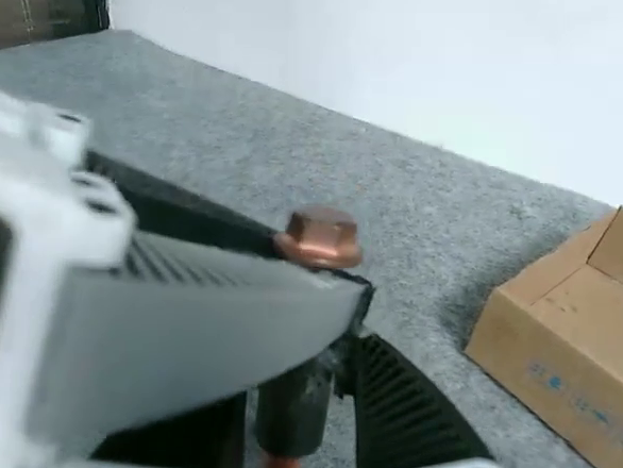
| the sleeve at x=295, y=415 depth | 113 millimeters |
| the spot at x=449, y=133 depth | 475 millimeters |
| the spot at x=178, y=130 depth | 469 millimeters |
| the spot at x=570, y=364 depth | 211 millimeters |
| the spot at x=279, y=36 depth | 540 millimeters |
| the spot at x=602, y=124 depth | 395 millimeters |
